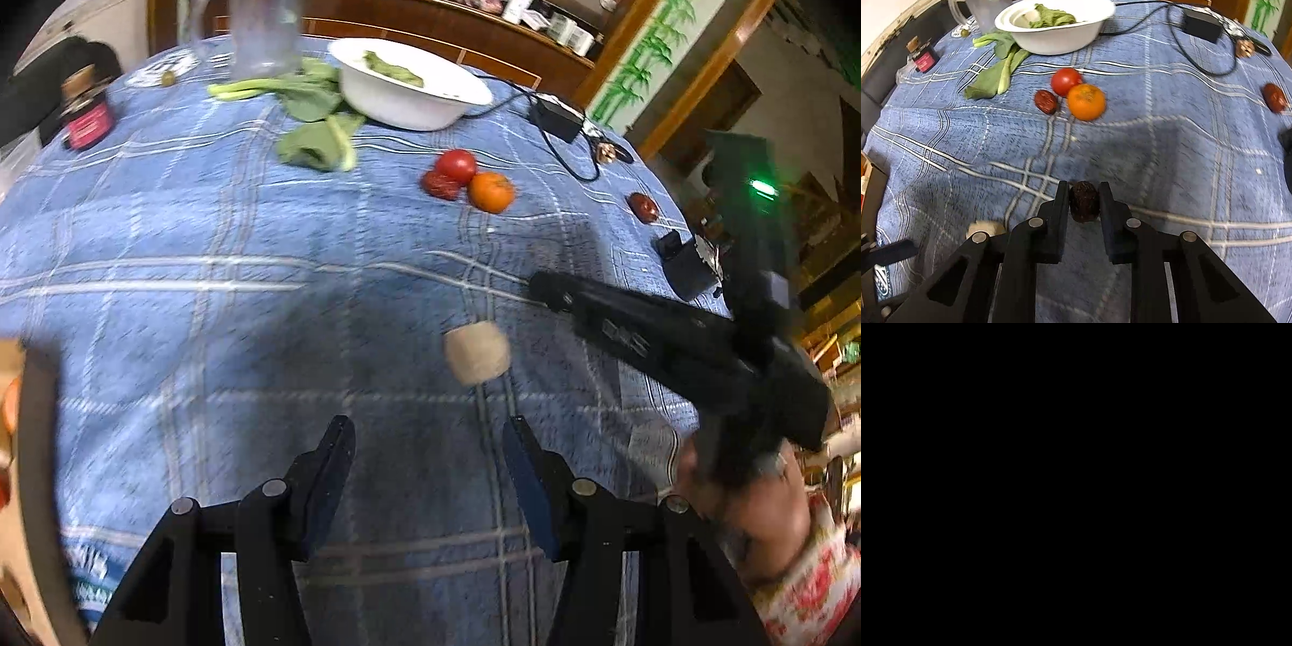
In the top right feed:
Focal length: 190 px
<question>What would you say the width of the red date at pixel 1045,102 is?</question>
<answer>1.9cm</answer>
